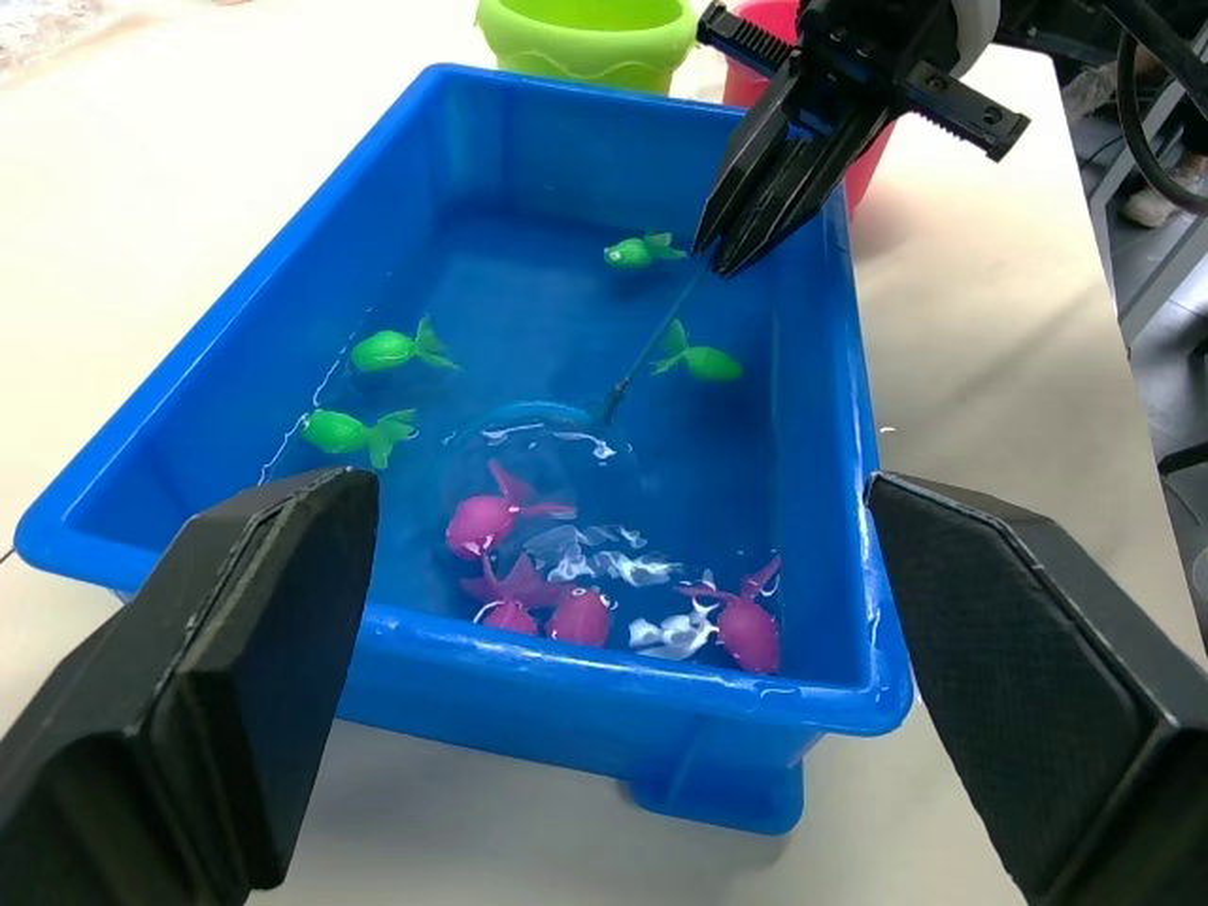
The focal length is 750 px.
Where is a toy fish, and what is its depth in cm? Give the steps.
Position in the image: (565, 606)
Endpoints: (553, 613), (608, 619)
Size in the image = √((608 - 553)² + (619 - 613)²) = 55 px
Physical size ≈ 1.6 cm
Depth = focal length · physical size / size in the image = 750 · 1.6 / 55 = 21.8 cm
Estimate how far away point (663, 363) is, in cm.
30.0
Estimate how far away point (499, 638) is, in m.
0.154
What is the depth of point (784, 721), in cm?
14.9
